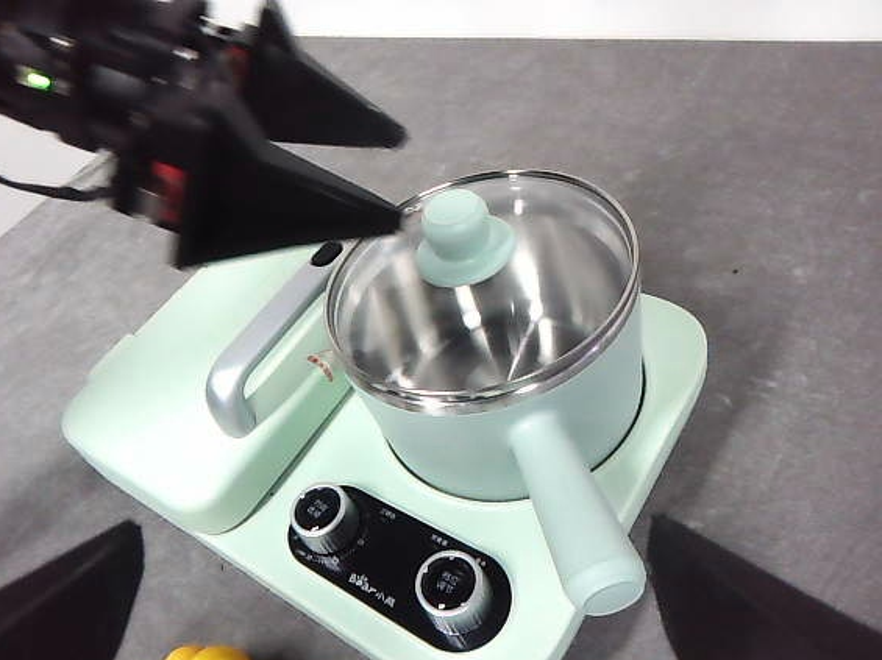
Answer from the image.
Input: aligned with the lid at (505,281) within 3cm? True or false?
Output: false
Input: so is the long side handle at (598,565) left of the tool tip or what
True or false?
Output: false
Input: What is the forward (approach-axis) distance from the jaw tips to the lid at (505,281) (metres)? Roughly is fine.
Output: 0.22m
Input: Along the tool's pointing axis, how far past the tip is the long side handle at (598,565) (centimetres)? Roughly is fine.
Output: 12cm
